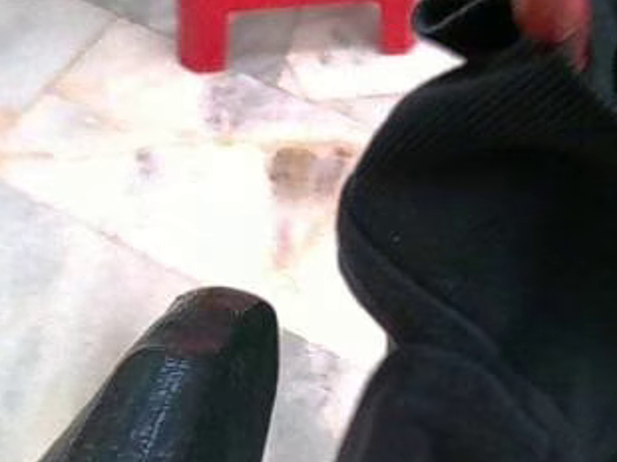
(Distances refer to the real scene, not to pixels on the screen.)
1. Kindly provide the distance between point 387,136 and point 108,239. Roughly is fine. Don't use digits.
eighty-seven centimetres
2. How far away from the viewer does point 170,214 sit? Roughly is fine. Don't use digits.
one hundred centimetres
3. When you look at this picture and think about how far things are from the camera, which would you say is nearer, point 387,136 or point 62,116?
point 387,136
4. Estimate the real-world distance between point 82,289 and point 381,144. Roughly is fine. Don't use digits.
eighty-four centimetres
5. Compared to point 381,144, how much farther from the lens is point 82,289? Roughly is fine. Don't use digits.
seventy-nine centimetres
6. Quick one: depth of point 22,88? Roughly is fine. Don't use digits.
one hundred eight centimetres
